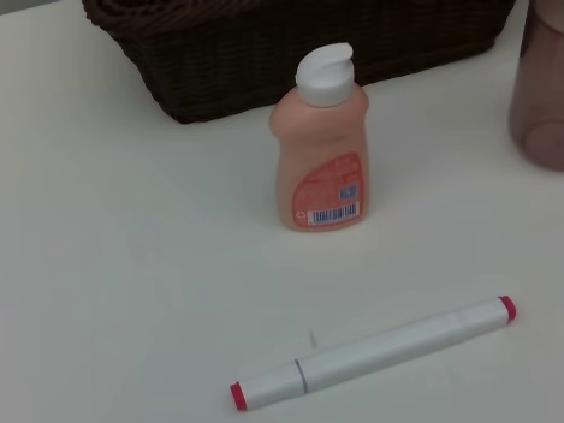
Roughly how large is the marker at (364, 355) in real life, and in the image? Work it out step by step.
Physical size: about 15.6 cm
Edge pixels: (233, 398), (515, 307)
Size in pixels = sqrt((515 - 233)^2 + (398 - 307)^2) = 296 px
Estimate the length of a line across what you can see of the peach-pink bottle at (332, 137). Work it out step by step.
Physical size: about 4.8 cm
Edge pixels: (277, 137), (364, 137)
Size in pixels = 364 - 277 = 87 px
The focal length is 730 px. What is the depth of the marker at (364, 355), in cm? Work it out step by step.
Distance from the camera = focal length * physical size / size in pixels = 730 * 15.6 / 296 = 38.5 cm
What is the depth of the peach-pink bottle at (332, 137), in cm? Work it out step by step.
Distance from the camera = focal length * physical size / size in pixels = 730 * 4.8 / 87 = 40.3 cm
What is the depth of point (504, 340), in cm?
39.1
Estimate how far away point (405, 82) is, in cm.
51.3
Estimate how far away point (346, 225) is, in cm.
44.4
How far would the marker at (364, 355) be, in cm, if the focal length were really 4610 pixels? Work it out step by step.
Distance from the camera = focal length * physical size / size in pixels = 4610 * 15.6 / 296 = 243.0 cm
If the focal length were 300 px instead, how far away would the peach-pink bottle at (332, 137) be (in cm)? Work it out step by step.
Distance from the camera = focal length * physical size / size in pixels = 300 * 4.8 / 87 = 16.6 cm
